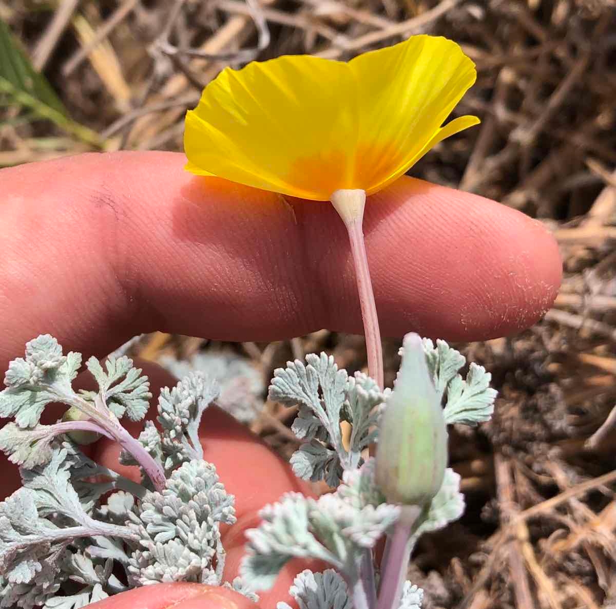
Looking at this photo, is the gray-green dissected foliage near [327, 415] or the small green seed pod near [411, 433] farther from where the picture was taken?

The gray-green dissected foliage is more distant.

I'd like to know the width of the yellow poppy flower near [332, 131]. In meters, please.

Somewhere near 0.030 meters.

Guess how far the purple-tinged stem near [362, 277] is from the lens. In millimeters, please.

Its depth is about 102 millimeters.

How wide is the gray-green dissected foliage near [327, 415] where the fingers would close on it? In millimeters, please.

Approximately 10 millimeters.

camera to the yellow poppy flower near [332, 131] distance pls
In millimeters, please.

I'd say 101 millimeters.

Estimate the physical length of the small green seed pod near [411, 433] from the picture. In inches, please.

around 0.6 inches

